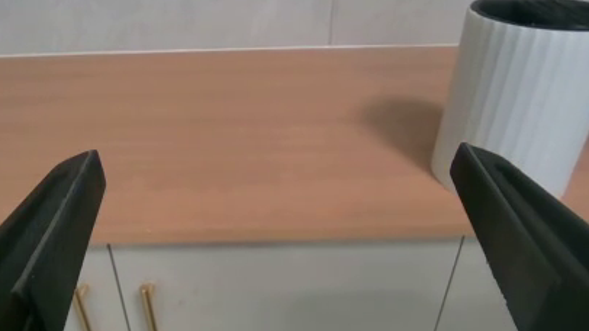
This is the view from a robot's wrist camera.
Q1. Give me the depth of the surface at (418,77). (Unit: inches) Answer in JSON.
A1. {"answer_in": 32.4}

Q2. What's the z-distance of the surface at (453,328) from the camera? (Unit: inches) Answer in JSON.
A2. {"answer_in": 23.9}

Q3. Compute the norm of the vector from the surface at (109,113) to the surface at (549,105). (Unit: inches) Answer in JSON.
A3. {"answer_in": 21.6}

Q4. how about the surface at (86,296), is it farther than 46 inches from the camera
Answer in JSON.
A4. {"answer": false}

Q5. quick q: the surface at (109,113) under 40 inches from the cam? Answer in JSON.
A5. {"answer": true}

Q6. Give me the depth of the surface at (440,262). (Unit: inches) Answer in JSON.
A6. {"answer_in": 20.4}

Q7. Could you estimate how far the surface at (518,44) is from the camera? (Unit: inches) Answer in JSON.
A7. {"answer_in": 16.9}

